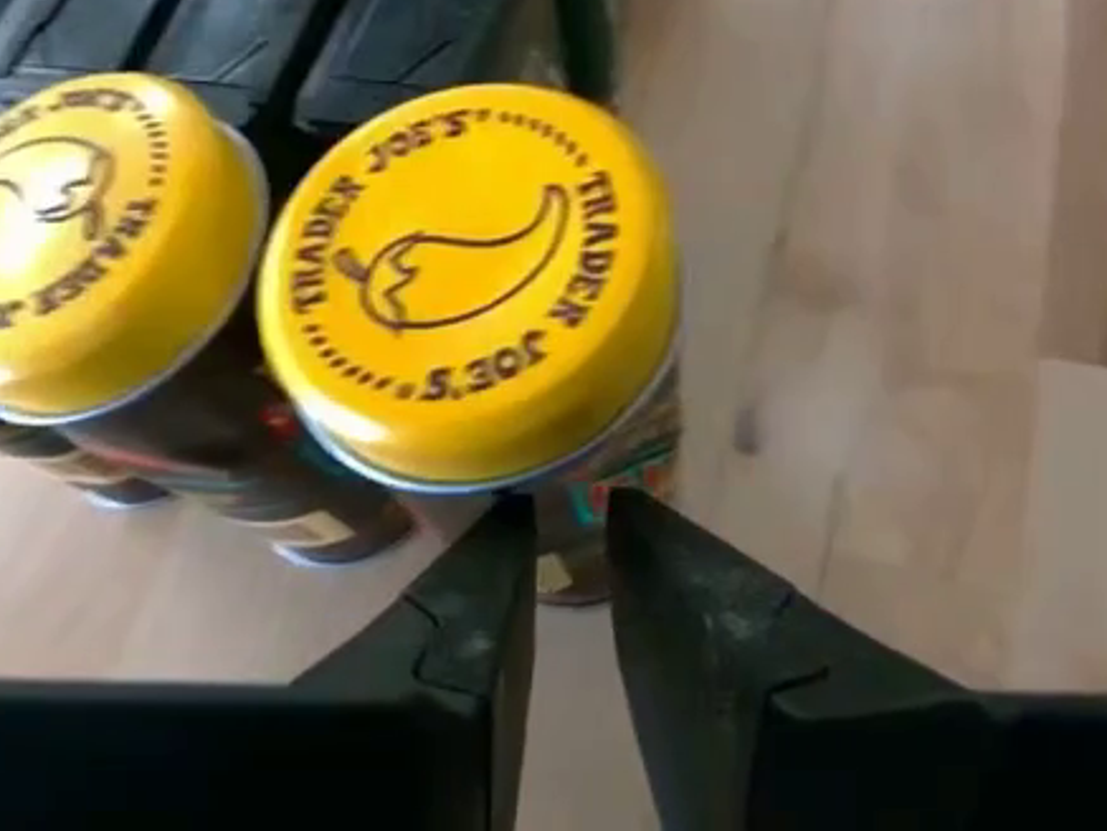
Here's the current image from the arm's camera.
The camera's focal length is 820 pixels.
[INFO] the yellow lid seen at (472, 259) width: 0.046m
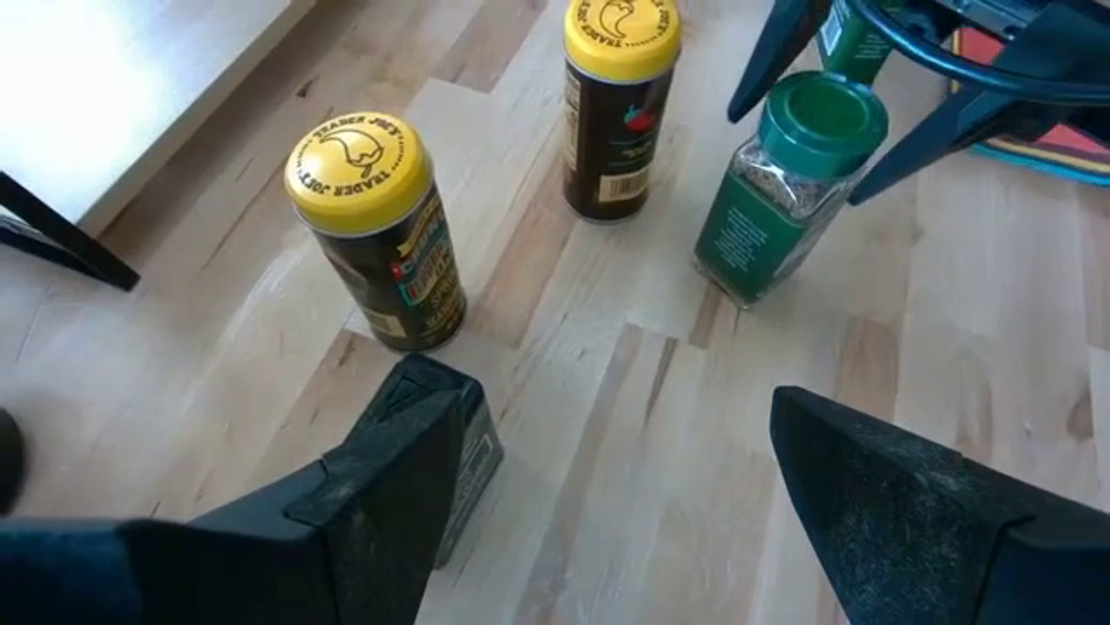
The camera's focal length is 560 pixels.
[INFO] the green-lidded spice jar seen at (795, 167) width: 0.047m
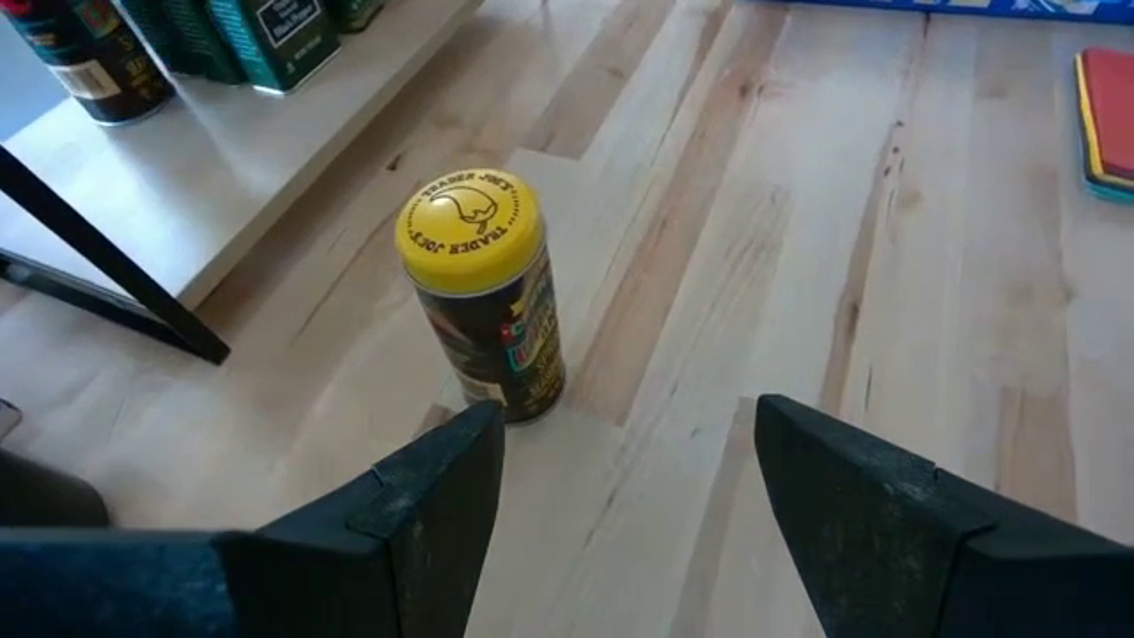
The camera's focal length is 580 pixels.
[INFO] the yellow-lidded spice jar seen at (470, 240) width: 0.044m
